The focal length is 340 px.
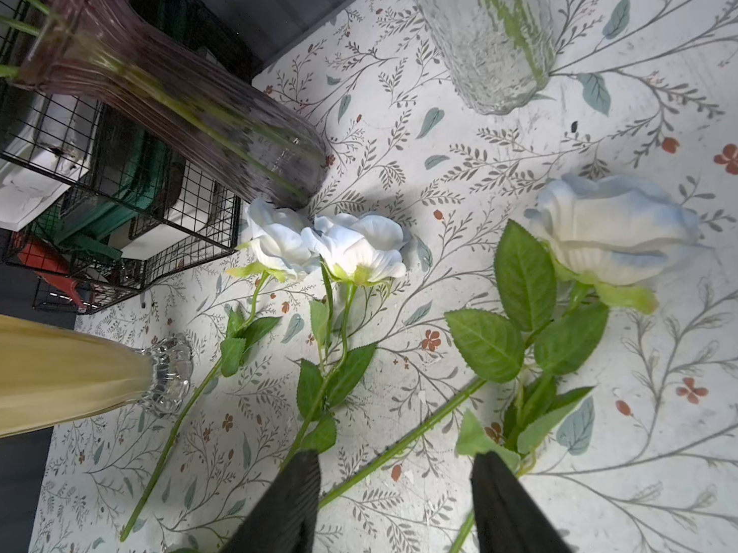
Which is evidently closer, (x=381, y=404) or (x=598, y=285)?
(x=598, y=285)

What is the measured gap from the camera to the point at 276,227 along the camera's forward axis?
305 millimetres

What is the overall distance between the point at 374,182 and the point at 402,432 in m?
0.208

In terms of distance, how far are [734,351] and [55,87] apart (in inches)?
16.08

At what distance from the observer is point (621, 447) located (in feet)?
0.579

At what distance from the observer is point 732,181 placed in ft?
0.563

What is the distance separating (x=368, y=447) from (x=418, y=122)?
26.8 centimetres

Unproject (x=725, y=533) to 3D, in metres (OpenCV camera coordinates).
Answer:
(0.170, 0.114, 0.147)

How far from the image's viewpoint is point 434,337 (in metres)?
0.256

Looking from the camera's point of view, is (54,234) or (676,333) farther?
(54,234)

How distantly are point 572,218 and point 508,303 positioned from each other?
2.13 inches

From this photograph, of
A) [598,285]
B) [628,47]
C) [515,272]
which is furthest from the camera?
[628,47]

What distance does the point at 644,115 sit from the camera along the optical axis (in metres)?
0.204

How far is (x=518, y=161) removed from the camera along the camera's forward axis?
9.74 inches

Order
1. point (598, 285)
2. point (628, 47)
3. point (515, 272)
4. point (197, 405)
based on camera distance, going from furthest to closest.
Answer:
point (197, 405)
point (628, 47)
point (515, 272)
point (598, 285)

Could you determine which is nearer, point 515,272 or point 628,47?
point 515,272

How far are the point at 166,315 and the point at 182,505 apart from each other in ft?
0.728

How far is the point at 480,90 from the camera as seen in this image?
246 mm

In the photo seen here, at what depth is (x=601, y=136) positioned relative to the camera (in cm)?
21.7

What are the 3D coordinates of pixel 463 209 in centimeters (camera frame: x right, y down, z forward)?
(7.7, -5.1, 26.6)

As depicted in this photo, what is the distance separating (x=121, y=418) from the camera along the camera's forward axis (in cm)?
49.5

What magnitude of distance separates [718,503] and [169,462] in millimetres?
484

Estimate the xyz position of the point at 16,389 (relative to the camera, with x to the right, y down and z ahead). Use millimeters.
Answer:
(-289, 87, 307)
